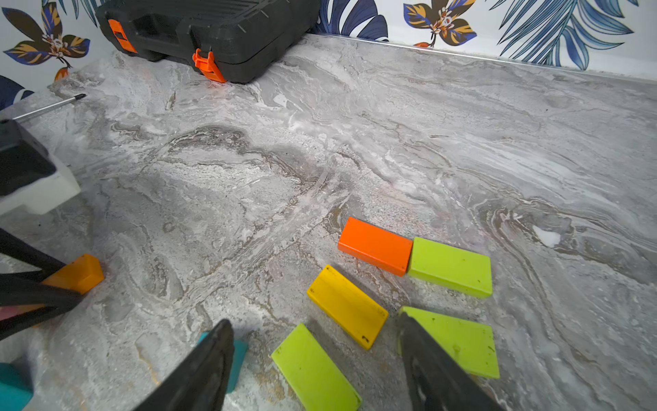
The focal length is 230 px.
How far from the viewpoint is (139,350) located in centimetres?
18.3

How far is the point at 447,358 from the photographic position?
70mm

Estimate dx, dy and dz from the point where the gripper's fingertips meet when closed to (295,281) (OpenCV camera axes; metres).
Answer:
(-0.021, 0.017, 0.112)

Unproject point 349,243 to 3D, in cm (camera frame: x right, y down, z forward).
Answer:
(2.8, 3.5, 20.7)

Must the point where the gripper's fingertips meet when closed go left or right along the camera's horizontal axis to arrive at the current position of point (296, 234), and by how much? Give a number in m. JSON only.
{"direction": "left", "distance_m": 0.023}

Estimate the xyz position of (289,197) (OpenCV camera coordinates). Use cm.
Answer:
(-3.3, -0.4, 26.0)

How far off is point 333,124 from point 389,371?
273mm

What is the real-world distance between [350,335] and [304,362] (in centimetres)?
4.1

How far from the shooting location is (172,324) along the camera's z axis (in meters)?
0.193

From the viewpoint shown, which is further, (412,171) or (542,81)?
(542,81)

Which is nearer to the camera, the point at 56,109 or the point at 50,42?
the point at 56,109

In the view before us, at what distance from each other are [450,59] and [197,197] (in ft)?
1.512

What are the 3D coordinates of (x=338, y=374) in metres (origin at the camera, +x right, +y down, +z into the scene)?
(0.014, 0.111, 0.158)

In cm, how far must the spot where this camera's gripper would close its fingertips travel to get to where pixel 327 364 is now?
8.7

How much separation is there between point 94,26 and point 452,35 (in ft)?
2.546

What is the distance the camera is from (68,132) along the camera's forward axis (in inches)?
13.88

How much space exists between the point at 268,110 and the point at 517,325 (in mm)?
366

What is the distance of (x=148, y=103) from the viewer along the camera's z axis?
386 mm

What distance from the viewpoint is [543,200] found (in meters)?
0.239

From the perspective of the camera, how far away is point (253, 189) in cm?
26.9

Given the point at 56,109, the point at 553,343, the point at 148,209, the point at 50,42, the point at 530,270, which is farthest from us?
the point at 50,42

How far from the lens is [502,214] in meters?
0.233

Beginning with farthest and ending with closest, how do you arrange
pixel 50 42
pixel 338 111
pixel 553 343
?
pixel 50 42, pixel 338 111, pixel 553 343

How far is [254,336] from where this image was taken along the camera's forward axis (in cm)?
18.5

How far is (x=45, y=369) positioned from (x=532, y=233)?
0.431 m

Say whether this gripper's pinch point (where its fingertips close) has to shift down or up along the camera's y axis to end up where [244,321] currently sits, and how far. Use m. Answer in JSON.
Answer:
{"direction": "down", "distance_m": 0.043}

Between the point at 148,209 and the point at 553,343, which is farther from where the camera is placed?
the point at 148,209
